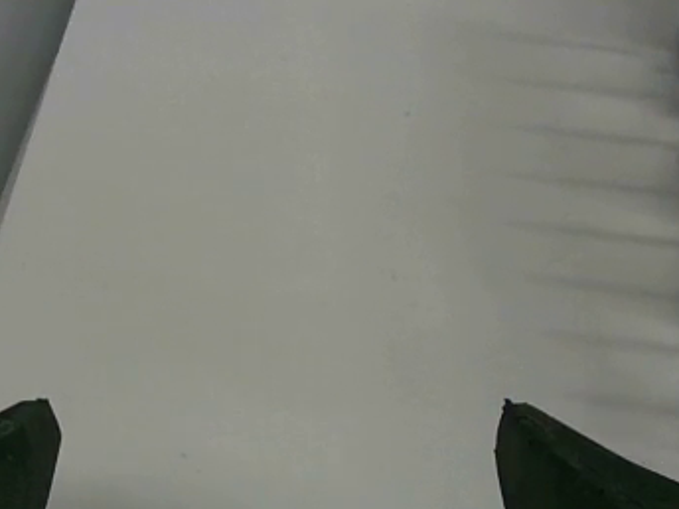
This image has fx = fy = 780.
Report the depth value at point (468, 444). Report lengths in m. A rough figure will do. 0.33 m
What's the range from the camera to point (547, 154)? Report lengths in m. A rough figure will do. 0.39 m
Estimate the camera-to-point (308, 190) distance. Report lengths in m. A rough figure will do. 0.39 m
